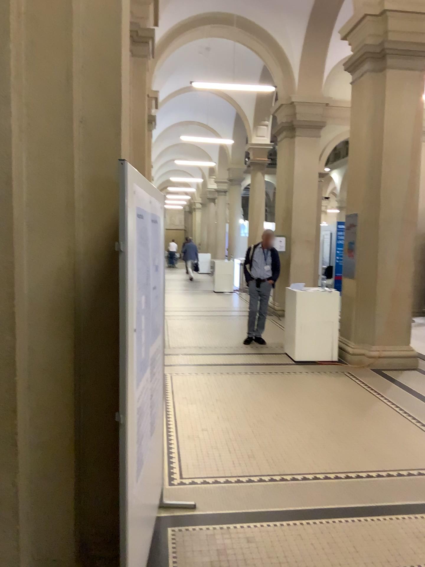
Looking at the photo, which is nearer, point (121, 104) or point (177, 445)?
point (121, 104)

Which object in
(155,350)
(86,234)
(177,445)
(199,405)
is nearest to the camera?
(86,234)

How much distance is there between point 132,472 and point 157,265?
988 millimetres

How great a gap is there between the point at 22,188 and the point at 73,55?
55 centimetres

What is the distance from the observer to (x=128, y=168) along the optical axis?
6.09ft

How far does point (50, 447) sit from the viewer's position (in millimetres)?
1929

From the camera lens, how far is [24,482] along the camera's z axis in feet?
6.15

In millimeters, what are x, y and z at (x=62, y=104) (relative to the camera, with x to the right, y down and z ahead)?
(-586, -687, 1821)

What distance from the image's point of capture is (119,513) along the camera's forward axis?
1.77 meters

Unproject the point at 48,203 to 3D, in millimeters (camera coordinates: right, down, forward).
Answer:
(-643, -305, 1839)

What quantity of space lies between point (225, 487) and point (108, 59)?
8.75ft

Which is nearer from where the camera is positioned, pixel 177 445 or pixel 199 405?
pixel 177 445

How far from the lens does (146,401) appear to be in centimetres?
223

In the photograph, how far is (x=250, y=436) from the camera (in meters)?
3.99

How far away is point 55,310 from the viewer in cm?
187

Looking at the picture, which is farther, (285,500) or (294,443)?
(294,443)

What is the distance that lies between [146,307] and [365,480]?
2159mm

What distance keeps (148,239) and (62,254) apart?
0.43 metres

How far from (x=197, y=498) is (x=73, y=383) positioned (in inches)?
60.4

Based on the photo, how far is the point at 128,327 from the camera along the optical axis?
5.85 ft

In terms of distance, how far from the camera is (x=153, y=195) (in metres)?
2.16

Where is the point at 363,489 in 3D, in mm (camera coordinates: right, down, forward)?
(1011, 1402, 3180)

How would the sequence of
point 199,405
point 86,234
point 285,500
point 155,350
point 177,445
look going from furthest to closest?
point 199,405, point 177,445, point 285,500, point 155,350, point 86,234
